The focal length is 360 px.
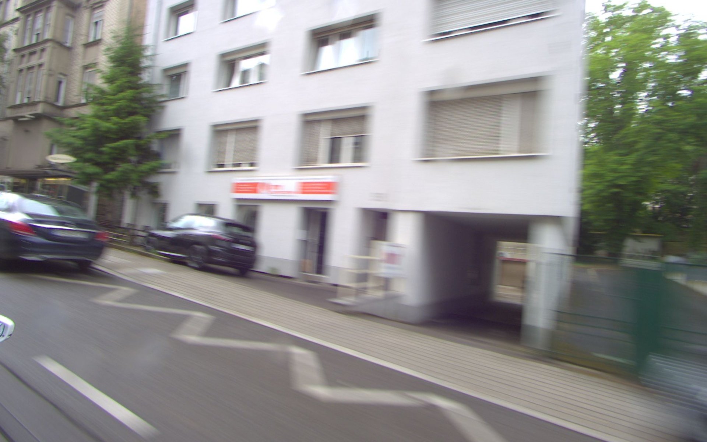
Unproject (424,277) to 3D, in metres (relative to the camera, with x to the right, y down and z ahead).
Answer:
(2.00, 1.28, 10.45)

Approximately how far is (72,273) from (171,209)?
8729 mm

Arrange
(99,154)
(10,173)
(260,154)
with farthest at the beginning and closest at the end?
1. (10,173)
2. (99,154)
3. (260,154)

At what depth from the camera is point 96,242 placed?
24.4 ft

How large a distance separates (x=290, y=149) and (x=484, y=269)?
10666mm

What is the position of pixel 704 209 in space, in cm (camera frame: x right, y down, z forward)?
(3113, -188, 3235)

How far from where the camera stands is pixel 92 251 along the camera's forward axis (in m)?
7.38

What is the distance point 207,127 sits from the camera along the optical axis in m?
15.0

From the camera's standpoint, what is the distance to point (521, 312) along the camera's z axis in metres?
15.4

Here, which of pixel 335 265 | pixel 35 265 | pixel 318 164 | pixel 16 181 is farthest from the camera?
pixel 16 181

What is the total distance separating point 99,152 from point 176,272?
372 inches

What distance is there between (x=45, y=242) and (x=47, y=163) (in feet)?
60.2

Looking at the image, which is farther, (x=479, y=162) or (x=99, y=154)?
(x=99, y=154)

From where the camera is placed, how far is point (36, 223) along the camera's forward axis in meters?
6.67

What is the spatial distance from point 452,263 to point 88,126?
47.9 ft

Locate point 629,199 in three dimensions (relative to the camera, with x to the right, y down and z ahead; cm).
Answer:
(2424, -270, 3215)

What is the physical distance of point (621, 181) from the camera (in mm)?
27350

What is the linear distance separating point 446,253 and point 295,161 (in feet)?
19.7

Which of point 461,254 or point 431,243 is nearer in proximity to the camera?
point 431,243

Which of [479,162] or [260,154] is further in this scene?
[260,154]

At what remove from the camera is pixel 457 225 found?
13116mm

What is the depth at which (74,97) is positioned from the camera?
808 inches

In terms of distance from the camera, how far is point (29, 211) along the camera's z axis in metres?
6.85
